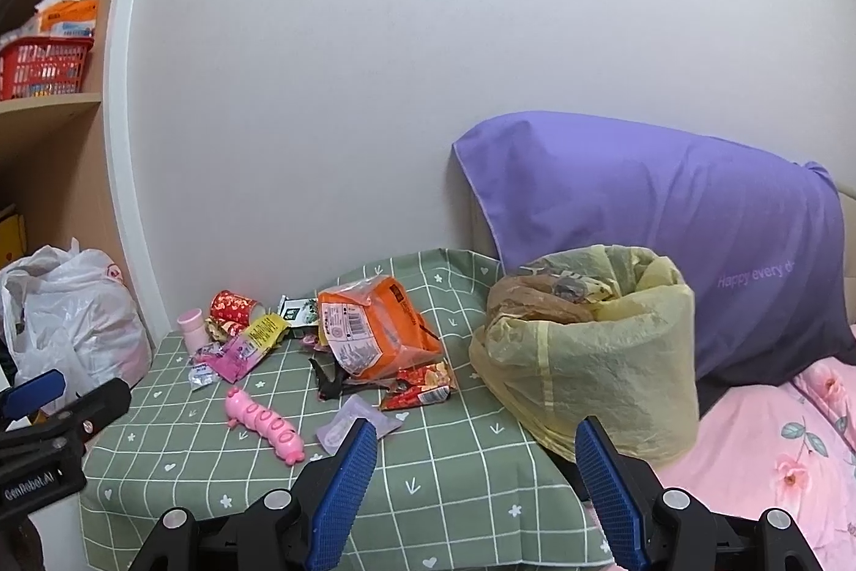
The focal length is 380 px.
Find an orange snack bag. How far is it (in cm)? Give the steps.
Position in the image: (377, 326)
Edge pixels: (328, 344), (418, 312)
Size in the image = sqrt((418 - 328)^2 + (344 - 312)^2) = 96 px
Actual size: about 12.4 cm
Distance from the camera = focal length * actual size / size in the image = 380 * 12.4 / 96 = 49.1 cm
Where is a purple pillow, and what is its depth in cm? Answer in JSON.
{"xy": [659, 225], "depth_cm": 52.4}
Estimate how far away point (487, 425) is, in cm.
38.2
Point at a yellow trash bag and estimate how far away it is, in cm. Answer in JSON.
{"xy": [591, 347], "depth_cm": 29.4}
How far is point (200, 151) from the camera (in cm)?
45.1
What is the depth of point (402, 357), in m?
0.432
